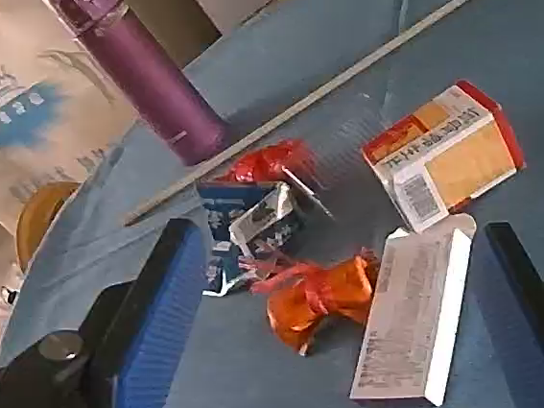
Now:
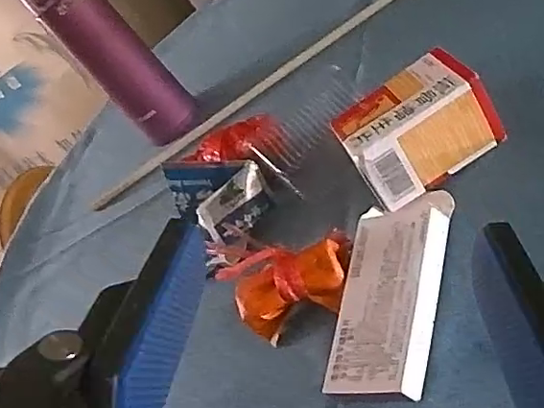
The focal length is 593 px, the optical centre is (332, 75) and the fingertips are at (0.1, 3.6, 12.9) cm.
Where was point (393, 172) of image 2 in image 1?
[420, 195]
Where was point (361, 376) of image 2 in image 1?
[386, 383]
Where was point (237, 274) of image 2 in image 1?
[269, 288]
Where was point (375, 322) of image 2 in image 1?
[401, 334]
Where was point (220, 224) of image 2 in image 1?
[251, 241]
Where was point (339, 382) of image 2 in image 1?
[365, 388]
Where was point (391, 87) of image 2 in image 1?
[420, 116]
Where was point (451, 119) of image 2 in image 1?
[475, 147]
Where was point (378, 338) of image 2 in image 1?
[403, 348]
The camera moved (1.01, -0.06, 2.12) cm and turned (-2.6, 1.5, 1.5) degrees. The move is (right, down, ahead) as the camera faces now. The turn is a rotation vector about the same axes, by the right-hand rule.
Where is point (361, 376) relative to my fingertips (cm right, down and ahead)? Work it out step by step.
Match in image 1: (386, 383)
Lens distortion: too large to triangulate
Estimated depth ≈ 24.9 cm
Right of the camera ≈ 1.3 cm
Down from the camera ≈ 14.0 cm
From the fingertips = (right, down, depth) - fingertips = (1.3, 14.0, 24.9) - (0.1, 3.6, 12.9) = (1.2, 10.4, 12.0) cm
Between the fingers? no
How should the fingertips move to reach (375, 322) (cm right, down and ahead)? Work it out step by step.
Match in image 1: (401, 334)
Lens distortion: too large to triangulate
Estimated depth ≈ 26.6 cm
Right of the camera ≈ 2.1 cm
Down from the camera ≈ 11.8 cm
From the fingertips = (right, down, depth) - fingertips = (2.1, 11.8, 26.6) - (0.1, 3.6, 12.9) = (2.0, 8.2, 13.7) cm
Between the fingers? no
